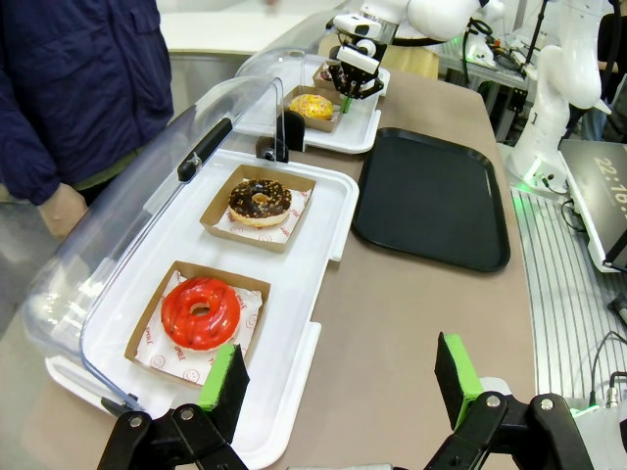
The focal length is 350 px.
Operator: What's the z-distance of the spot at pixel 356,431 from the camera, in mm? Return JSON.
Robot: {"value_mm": 341}
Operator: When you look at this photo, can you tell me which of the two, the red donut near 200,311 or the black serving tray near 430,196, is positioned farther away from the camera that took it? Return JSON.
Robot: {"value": "black serving tray"}
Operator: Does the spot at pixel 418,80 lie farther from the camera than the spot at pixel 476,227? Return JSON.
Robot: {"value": true}
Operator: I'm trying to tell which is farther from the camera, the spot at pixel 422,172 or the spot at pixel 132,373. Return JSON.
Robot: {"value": "spot at pixel 422,172"}
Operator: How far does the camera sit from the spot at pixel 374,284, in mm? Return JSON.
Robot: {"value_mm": 469}
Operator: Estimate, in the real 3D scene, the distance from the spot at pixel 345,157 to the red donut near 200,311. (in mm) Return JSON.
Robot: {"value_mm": 404}
